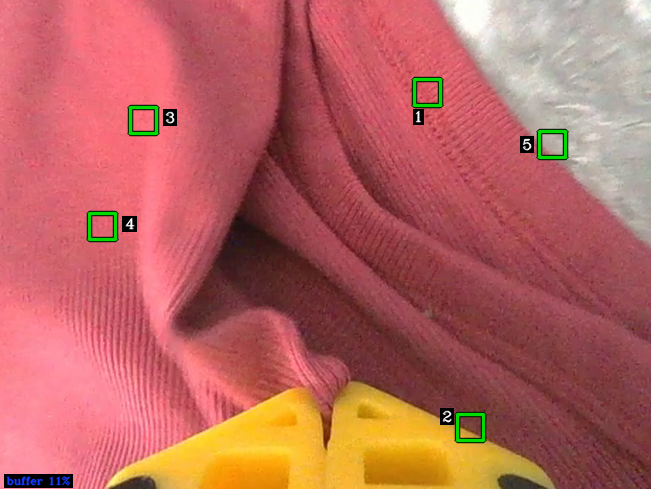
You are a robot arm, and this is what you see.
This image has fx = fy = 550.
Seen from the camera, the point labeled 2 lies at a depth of 11.8 centimetres.
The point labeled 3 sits 15.0 centimetres from the camera.
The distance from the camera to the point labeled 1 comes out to 13.2 centimetres.
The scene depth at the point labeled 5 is 12.4 centimetres.
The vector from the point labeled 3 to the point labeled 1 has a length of 7.7 centimetres.
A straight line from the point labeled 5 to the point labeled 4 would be 11.7 centimetres long.
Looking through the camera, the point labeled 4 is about 15.0 centimetres away.
